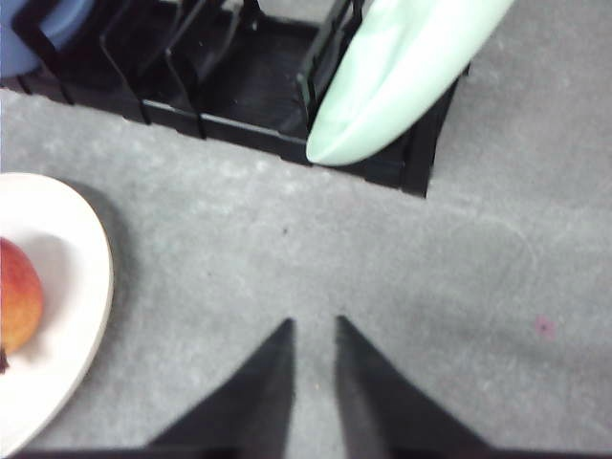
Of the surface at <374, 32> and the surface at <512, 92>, the surface at <374, 32> is higher.
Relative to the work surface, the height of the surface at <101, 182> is zero inches.
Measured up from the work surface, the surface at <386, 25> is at two inches.
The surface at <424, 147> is two inches above the work surface.
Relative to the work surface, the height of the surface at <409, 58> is five inches.
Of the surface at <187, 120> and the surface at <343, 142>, the surface at <187, 120> is lower.
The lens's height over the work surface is ten inches.
